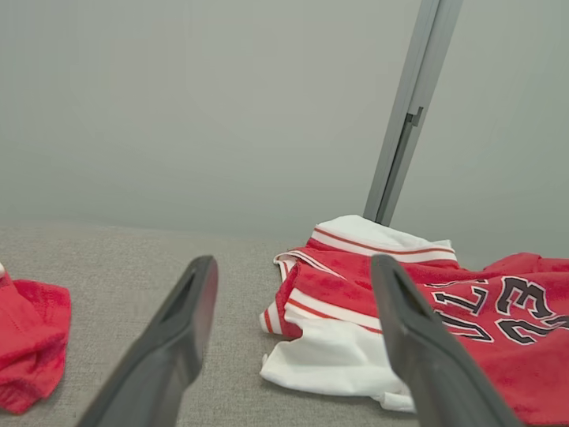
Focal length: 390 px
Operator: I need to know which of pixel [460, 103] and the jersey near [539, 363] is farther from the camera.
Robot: Pixel [460, 103].
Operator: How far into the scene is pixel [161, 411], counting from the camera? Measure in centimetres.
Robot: 6.9 centimetres.
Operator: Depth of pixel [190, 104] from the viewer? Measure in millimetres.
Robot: 614 millimetres.
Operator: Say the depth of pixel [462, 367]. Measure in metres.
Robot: 0.066 metres.
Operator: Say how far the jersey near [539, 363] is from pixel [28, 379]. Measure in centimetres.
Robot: 34.0 centimetres.
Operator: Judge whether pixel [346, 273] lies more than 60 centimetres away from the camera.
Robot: No.
